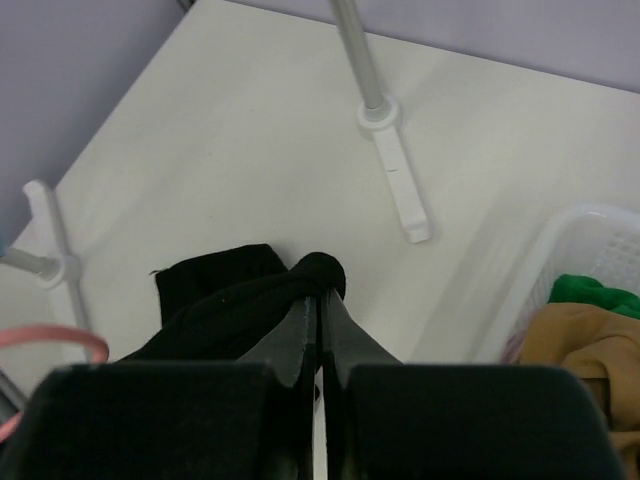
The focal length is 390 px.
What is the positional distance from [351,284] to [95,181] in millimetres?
478

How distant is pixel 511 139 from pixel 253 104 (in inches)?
14.82

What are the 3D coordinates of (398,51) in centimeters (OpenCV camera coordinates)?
(10.9, -28.2, 57.0)

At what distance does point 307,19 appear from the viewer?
646mm

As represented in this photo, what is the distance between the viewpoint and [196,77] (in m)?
0.67

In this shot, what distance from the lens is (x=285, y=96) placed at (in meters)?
0.60

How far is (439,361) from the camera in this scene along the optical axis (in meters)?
0.41

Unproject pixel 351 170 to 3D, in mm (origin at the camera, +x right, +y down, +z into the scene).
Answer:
(36, -98, 521)

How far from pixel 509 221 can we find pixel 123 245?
0.53 m

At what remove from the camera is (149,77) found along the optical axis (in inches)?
27.78

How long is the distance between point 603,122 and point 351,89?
0.32 meters

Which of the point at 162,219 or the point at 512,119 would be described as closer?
the point at 512,119

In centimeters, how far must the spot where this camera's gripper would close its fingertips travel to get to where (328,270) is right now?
1.0

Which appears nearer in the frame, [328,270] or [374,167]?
[328,270]

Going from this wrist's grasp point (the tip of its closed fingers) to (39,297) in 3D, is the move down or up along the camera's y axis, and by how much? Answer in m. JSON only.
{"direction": "down", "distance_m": 0.062}

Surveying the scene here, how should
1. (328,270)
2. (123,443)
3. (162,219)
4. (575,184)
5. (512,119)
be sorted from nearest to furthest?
1. (123,443)
2. (328,270)
3. (575,184)
4. (512,119)
5. (162,219)

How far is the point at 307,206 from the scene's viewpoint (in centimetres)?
52.0

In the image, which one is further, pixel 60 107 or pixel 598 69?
pixel 60 107

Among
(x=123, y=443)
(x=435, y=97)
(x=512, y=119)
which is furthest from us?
(x=435, y=97)

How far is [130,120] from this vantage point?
677mm

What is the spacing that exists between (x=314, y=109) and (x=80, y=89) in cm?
43.2

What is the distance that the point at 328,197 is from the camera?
1.693 feet

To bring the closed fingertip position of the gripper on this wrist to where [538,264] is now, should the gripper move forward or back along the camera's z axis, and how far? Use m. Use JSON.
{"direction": "forward", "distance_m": 0.170}

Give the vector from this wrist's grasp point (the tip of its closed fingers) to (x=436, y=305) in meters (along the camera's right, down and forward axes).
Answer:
(0.125, 0.048, 0.281)

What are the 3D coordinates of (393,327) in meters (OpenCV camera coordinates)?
(0.077, 0.092, 0.435)

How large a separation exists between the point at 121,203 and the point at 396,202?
1.418ft

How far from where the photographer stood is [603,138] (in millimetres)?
445
